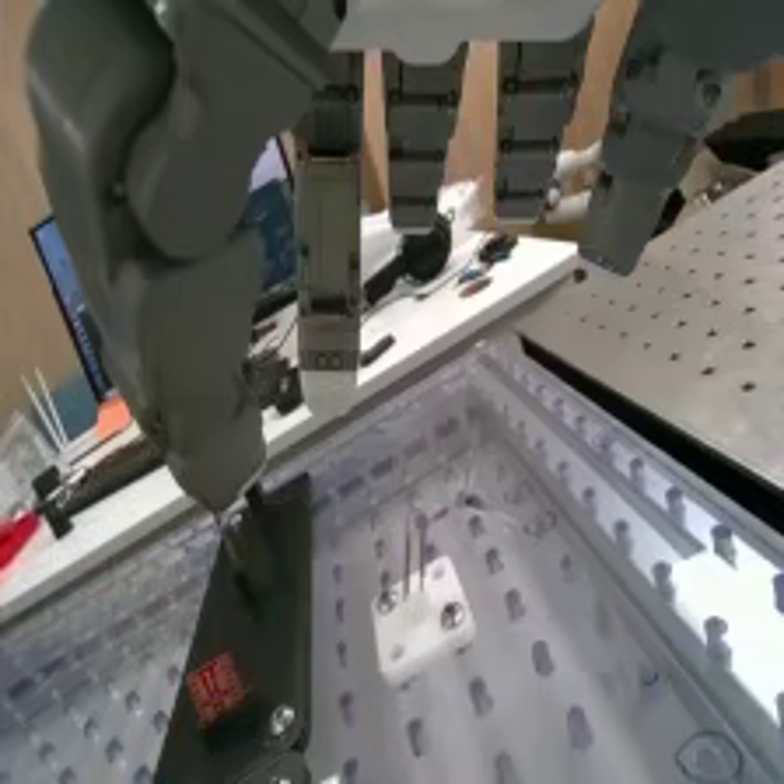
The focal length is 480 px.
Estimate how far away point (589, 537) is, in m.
0.203
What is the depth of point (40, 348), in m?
2.580
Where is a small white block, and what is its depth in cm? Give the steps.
Location: (411, 635)
Edge pixels: (379, 646), (462, 595)
Size in pixels = √((462 − 379)² + (646 − 595)²) = 97 px
True size ≈ 3.8 cm
Depth = focal length × true size ÷ size in pixels = 480 × 3.8 ÷ 97 = 18.8 cm
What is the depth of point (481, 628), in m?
0.191
